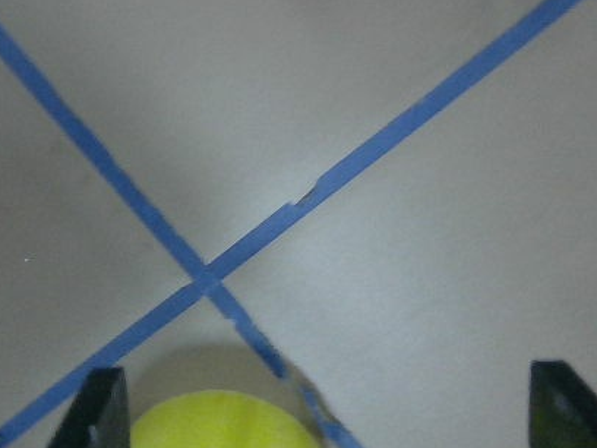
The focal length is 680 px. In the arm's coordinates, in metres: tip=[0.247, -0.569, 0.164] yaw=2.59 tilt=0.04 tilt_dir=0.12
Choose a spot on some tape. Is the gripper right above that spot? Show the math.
Tape: at (207, 438)
Where the gripper would land: (313, 220)
Gap right in the picture ≈ -0.048 m
Gap up in the picture ≈ -0.088 m
Picture right, in the arm's axes = (cos(yaw), sin(yaw)) = (cos(2.59), sin(2.59)) = (-0.852, 0.524)
Picture up, in the arm's axes = (-sin(yaw), cos(yaw)) = (-0.524, -0.852)
Move = gap right × picture right + gap up × picture up = -0.048 × (-0.852, 0.524) + (-0.088) × (-0.524, -0.852) = (0.087, 0.050) m
Goal = tip + move = (0.247, -0.569) + (0.087, 0.050) = (0.334, -0.519) m
Length of the move = √(0.087² + 0.050²) = 0.100 m
Lined up (within 0.02 m)? 0.100 ≥ 0.02, so no
